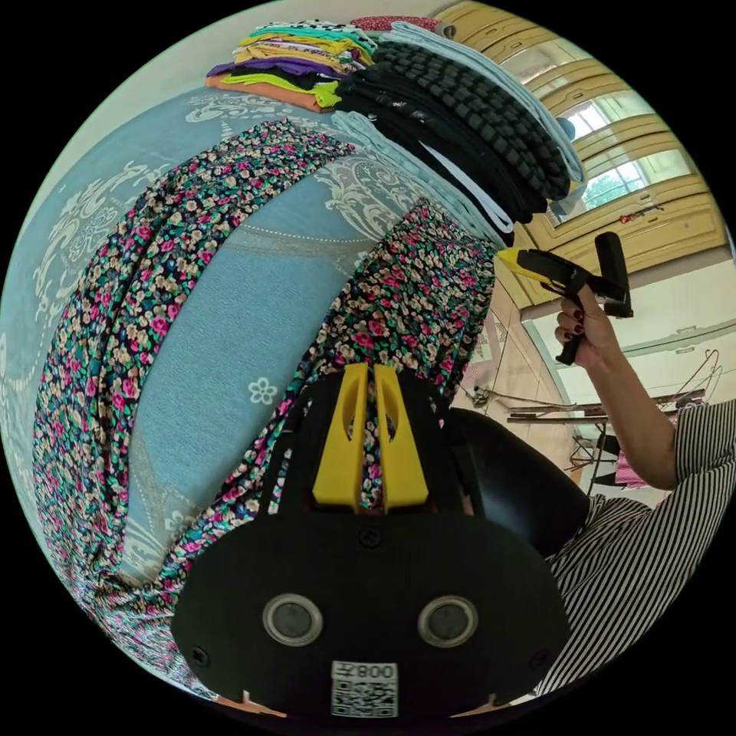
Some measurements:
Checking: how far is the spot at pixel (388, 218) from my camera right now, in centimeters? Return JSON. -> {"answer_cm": 25.5}
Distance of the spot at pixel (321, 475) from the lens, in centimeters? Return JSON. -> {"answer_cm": 6.7}
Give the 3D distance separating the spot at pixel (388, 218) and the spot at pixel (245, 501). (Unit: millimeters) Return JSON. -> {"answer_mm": 361}
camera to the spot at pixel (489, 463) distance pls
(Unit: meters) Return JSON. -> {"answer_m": 0.242}
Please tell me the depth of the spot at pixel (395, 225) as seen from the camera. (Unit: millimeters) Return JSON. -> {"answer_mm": 252}
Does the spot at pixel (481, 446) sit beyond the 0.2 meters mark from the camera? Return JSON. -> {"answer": true}
